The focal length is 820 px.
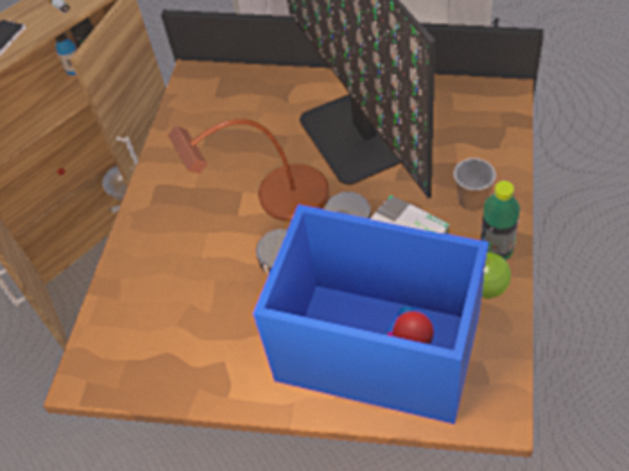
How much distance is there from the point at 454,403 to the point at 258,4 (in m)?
1.332

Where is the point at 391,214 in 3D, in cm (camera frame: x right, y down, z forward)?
(13.6, -3.8, 143.7)

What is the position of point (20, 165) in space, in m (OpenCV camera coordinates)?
(-0.845, -0.205, 2.464)

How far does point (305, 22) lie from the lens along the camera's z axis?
1.635 metres

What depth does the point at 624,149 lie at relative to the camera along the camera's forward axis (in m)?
2.640

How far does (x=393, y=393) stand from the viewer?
125.7 cm

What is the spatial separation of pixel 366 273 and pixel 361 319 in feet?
0.296

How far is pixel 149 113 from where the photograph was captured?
2404 mm

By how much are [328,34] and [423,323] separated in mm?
590

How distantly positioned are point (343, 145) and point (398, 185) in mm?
146

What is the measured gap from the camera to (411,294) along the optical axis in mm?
1379

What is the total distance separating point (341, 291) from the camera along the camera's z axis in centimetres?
144.1

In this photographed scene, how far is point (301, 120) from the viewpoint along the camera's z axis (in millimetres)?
1681

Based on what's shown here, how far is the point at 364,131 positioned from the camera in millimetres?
1611

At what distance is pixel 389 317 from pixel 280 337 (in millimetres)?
256

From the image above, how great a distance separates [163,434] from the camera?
7.348 ft

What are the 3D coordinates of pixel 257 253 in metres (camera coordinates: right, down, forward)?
(-0.099, 0.031, 1.472)
